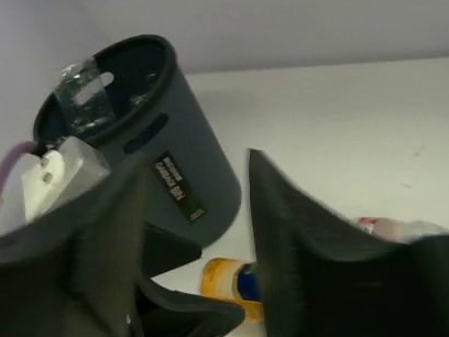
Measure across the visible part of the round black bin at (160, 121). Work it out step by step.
True size: about 29.4 cm
Opposite edges: (107, 49), (203, 245)
Size in the image = sqrt((203 - 107)^2 + (245 - 49)^2) = 218 px
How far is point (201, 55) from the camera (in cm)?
92.2
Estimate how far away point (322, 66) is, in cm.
76.8
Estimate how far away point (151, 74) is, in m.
0.584
